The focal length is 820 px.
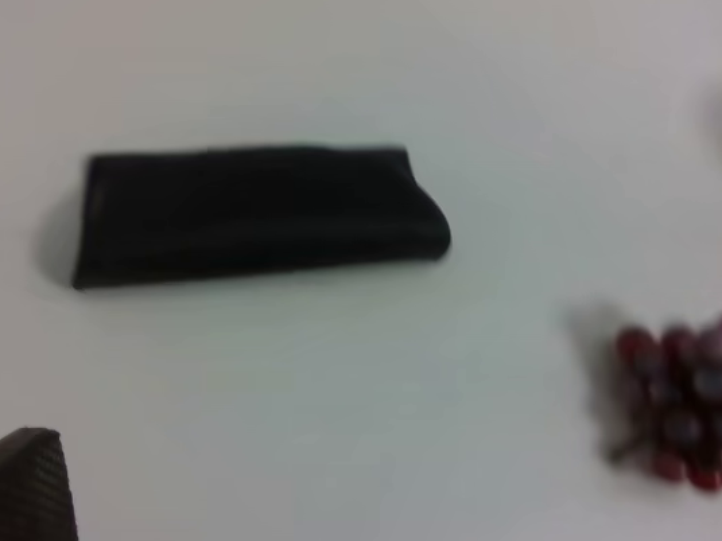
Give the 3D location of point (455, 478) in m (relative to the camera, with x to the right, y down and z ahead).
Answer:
(0.044, 0.097, 0.381)

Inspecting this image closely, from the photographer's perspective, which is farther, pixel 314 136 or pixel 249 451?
pixel 314 136

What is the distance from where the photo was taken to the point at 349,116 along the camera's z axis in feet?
1.418

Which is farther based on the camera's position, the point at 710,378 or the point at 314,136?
the point at 314,136

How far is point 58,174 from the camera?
38.6cm

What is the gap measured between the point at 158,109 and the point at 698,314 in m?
0.300

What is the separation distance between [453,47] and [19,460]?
398 mm

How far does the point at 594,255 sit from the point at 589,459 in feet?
0.357

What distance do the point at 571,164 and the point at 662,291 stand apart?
0.084 meters

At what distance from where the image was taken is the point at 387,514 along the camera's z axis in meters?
0.369

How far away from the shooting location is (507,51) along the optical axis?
47.0 centimetres

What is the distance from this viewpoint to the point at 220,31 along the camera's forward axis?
43.2 centimetres

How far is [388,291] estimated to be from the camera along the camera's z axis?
40.4 cm

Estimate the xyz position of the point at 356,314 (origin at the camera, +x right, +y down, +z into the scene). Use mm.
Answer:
(-2, 21, 396)

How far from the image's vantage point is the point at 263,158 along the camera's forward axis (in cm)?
38.4

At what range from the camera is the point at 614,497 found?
396 millimetres

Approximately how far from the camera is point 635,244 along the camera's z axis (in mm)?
445

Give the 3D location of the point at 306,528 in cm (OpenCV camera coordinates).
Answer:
(-2.4, 11.3, 35.9)

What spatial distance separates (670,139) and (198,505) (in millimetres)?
327
